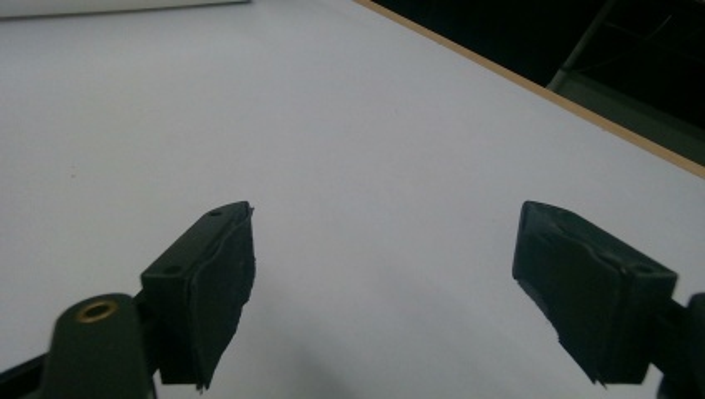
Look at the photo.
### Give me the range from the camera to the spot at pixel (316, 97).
27.4 centimetres

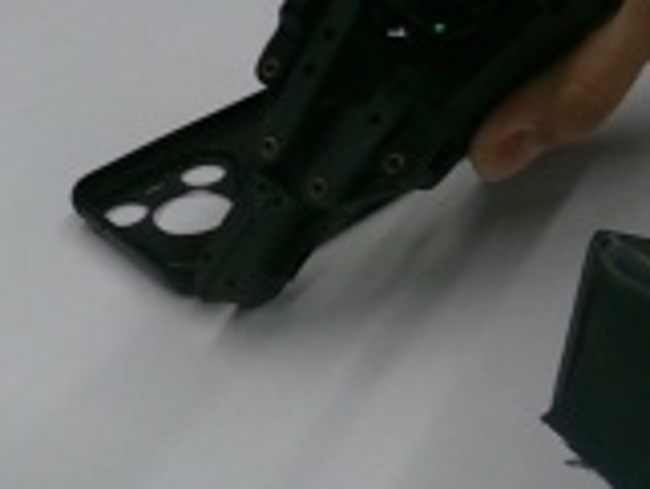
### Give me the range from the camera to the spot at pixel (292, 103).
25.1 centimetres

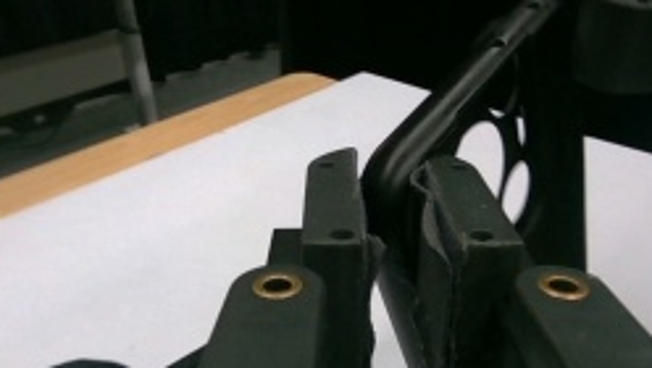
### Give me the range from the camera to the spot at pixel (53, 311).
32.0 centimetres

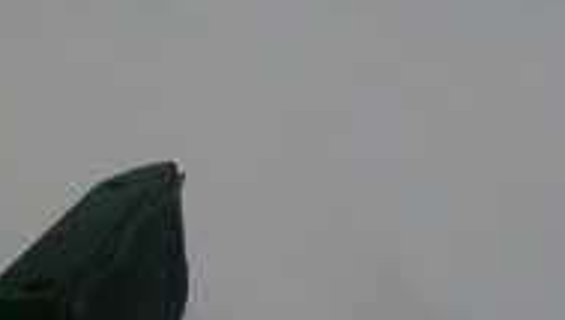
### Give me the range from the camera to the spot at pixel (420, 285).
19.4 centimetres

